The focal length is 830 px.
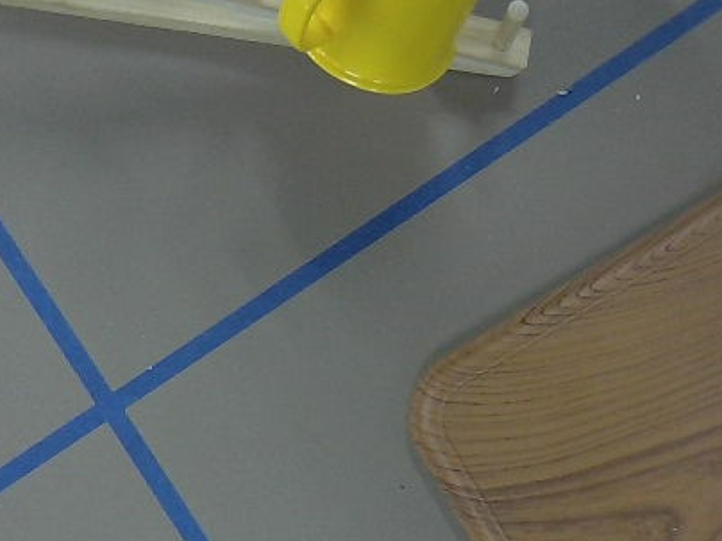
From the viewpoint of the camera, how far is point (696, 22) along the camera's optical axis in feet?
1.361

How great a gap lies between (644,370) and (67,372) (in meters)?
0.275

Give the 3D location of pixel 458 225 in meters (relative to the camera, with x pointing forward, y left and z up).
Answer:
(0.405, -0.047, 0.021)

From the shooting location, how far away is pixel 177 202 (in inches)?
15.84

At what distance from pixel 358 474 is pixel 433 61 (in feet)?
0.631

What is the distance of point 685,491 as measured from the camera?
1.275 ft

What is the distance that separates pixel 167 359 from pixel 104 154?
0.105 meters

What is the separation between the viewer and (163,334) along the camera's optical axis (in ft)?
1.306

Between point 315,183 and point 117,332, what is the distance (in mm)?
121

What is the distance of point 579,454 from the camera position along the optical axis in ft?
1.275

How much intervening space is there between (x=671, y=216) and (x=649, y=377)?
0.079 m

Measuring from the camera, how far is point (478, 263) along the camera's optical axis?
1.326ft

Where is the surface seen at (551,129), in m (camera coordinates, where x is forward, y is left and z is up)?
(0.410, -0.091, 0.068)

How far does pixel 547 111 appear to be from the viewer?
1.346 ft

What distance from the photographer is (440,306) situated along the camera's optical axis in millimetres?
402

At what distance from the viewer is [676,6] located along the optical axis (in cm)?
41.5

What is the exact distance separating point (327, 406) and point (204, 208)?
11.4cm

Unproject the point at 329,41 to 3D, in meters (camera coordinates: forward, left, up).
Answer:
(0.336, 0.013, 0.091)
